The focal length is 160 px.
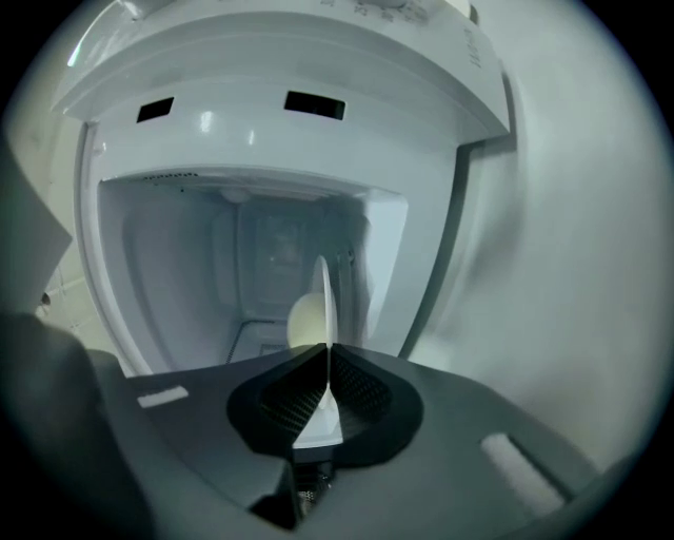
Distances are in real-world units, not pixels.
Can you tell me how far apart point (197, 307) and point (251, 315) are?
0.165 m

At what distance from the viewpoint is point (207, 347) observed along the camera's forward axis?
8.60 inches

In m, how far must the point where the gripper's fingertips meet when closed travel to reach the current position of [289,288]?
0.266

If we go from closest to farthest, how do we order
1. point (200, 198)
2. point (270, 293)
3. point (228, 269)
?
point (200, 198)
point (228, 269)
point (270, 293)

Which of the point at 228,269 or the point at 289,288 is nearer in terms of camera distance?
the point at 228,269

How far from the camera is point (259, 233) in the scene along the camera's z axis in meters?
0.306

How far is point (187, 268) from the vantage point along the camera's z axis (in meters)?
0.181

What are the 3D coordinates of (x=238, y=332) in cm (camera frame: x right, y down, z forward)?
(-22.4, 15.2, 31.9)

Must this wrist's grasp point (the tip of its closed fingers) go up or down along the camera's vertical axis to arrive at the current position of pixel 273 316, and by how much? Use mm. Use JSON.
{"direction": "down", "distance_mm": 73}

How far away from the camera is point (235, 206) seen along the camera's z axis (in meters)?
0.272

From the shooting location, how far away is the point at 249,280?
32.6cm

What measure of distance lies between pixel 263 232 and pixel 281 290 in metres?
0.135

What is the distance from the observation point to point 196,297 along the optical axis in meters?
0.201

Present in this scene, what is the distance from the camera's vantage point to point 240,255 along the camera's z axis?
0.307 meters

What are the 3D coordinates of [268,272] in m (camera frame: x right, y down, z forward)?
(-0.147, 0.012, 0.330)

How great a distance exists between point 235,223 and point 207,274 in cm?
11.5

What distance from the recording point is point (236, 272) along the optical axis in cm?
30.9

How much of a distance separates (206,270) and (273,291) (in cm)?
15.1

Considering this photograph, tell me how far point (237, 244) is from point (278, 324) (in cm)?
21.3

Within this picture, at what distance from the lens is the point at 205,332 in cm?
22.1

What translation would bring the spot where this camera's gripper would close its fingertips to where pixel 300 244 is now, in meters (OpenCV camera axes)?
(-0.066, -0.100, 0.218)

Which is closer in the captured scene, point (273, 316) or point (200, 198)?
point (200, 198)

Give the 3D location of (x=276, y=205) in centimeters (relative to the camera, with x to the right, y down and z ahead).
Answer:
(-11.5, -12.0, 28.7)

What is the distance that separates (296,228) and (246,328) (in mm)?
262

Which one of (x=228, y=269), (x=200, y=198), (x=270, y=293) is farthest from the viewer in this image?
(x=270, y=293)
